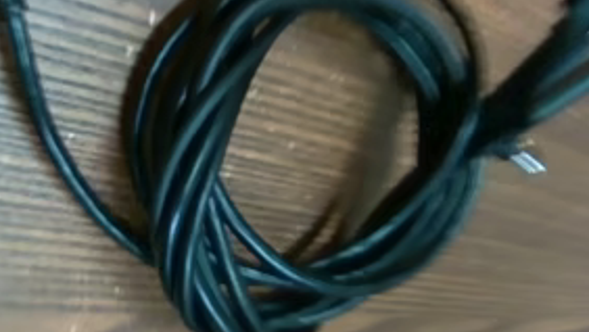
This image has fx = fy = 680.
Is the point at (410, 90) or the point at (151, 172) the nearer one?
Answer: the point at (151, 172)
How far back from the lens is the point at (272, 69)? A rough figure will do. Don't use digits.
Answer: two hundred eight millimetres
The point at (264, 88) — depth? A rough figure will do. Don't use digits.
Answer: two hundred six millimetres
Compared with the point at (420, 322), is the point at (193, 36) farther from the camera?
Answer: no
